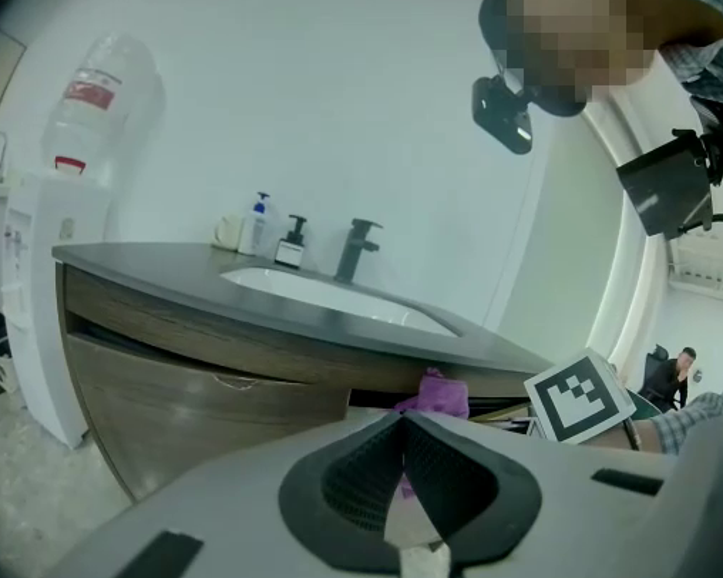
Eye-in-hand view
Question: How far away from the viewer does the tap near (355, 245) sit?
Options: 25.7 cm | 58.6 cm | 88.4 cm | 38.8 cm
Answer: 58.6 cm

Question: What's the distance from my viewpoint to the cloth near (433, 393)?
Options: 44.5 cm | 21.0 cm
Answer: 21.0 cm

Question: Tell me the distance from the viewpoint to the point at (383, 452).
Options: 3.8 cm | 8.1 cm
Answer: 8.1 cm

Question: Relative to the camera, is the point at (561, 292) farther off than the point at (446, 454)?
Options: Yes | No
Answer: Yes

